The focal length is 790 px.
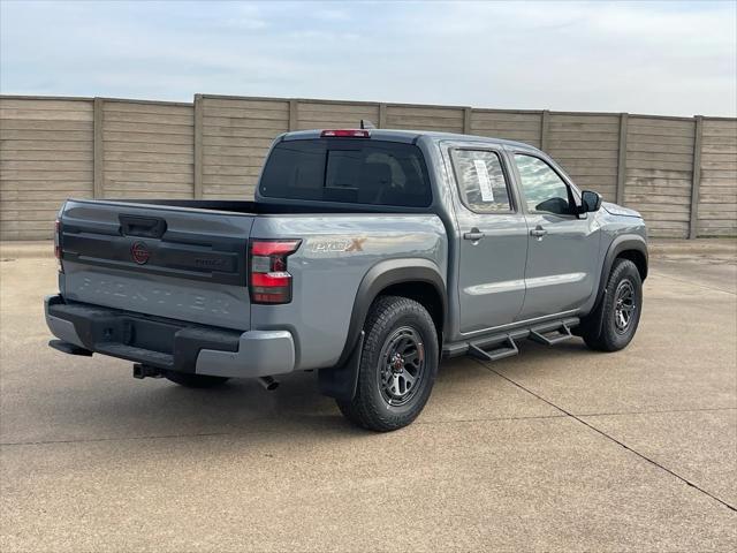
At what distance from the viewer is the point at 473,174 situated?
5.70 meters

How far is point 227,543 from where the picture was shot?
3.48 metres

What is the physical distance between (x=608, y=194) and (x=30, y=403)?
15914 millimetres

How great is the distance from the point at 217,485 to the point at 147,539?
0.66 meters

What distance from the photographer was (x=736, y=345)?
7930mm

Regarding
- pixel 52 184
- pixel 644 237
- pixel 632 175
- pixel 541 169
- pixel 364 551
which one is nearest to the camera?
pixel 364 551

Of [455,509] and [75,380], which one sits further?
[75,380]

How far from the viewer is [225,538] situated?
3521 millimetres

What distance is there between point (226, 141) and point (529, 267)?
11.8 m

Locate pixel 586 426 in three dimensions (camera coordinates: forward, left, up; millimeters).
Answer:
(5184, -1431, -985)

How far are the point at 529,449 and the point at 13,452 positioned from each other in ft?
9.88

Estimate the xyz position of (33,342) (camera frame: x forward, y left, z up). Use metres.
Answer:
(7.45, 3.15, -0.62)

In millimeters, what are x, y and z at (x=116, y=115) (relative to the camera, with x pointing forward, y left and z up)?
(16094, 5123, 3271)

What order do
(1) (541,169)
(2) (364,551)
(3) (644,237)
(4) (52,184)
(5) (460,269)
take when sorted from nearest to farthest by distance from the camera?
(2) (364,551)
(5) (460,269)
(1) (541,169)
(3) (644,237)
(4) (52,184)

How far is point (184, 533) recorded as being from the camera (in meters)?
3.56

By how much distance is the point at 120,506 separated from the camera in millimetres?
3840

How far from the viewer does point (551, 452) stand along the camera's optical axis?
470cm

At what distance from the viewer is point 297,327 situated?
13.9ft

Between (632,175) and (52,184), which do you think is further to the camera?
(632,175)

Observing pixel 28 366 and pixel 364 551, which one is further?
pixel 28 366

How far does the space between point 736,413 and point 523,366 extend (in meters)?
1.79

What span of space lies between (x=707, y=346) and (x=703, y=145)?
13.0 meters

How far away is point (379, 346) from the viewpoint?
4.76 metres
